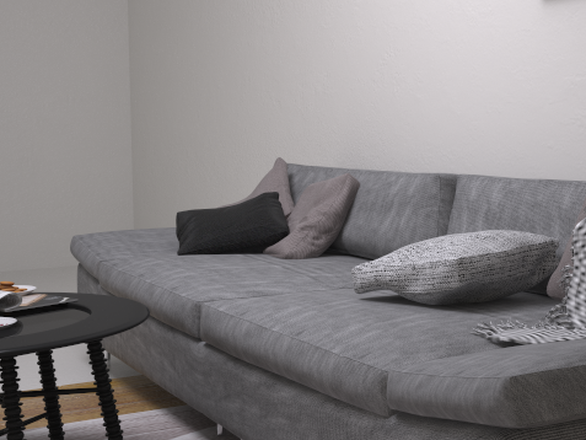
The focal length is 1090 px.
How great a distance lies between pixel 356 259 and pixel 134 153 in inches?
167

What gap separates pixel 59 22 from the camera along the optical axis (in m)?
7.62

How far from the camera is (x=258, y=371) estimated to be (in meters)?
2.74

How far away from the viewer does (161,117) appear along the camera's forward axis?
7208 millimetres

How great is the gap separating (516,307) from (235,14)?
3.63m

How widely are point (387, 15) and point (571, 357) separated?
2758 mm

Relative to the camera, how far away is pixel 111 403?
2.88 meters

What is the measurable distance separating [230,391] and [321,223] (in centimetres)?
110

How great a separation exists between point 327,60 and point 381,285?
2.32m

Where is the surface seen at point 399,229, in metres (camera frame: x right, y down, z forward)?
(0.35, 0.03, 3.57)

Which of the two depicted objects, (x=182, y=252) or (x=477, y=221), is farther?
(x=182, y=252)

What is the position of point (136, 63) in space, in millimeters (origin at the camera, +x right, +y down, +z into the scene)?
(-1077, -1091, 7660)

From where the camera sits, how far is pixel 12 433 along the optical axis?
8.40 feet

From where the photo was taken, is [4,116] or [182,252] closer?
[182,252]

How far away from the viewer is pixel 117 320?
2.75 m

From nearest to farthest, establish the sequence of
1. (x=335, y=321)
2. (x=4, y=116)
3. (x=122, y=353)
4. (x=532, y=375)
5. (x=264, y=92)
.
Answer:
(x=532, y=375) → (x=335, y=321) → (x=122, y=353) → (x=264, y=92) → (x=4, y=116)

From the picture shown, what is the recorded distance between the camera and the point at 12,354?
96.0 inches

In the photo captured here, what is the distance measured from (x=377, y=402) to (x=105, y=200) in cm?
590

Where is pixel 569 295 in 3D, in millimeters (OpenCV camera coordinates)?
(618, 170, 2402)

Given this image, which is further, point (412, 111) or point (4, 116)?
point (4, 116)

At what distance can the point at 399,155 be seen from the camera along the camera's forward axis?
435 cm

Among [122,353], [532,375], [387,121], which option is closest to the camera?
[532,375]

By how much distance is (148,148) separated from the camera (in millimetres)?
7515
